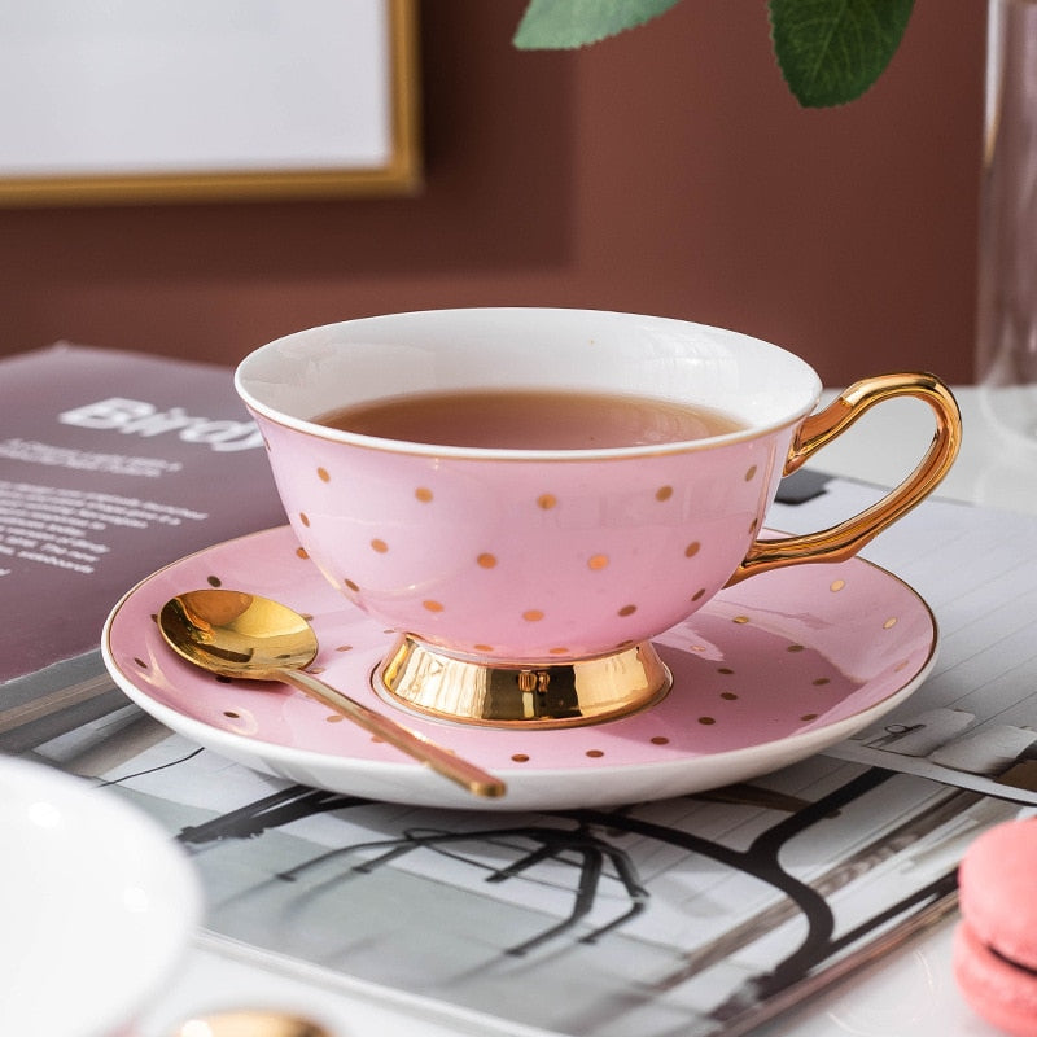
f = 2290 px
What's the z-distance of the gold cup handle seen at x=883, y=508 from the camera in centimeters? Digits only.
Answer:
42
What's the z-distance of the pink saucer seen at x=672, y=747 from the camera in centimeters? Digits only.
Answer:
38
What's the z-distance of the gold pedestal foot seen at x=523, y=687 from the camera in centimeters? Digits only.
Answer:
40
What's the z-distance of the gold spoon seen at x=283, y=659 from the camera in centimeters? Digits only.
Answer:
41
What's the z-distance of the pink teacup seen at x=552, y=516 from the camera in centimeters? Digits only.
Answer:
37
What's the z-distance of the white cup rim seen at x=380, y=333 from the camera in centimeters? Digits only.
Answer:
44
